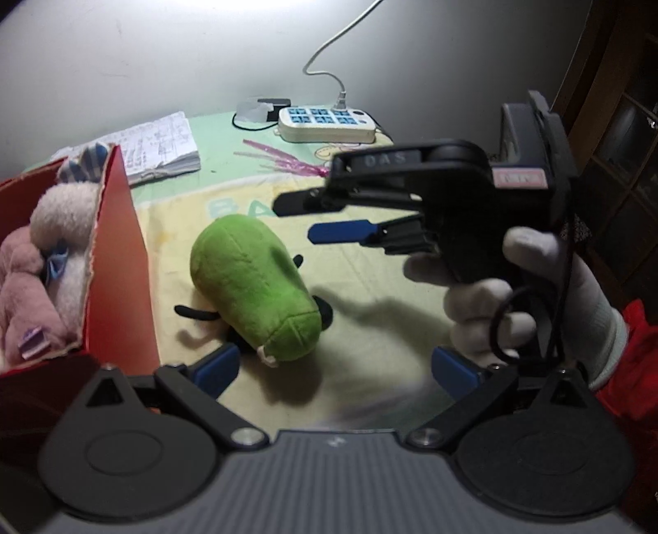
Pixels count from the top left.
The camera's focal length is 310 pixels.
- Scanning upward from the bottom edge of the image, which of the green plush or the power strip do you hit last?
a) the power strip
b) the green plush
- a
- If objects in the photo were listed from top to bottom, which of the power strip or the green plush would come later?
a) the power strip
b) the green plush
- b
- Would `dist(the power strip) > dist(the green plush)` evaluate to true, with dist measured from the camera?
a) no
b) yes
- b
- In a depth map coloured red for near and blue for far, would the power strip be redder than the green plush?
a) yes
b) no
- b
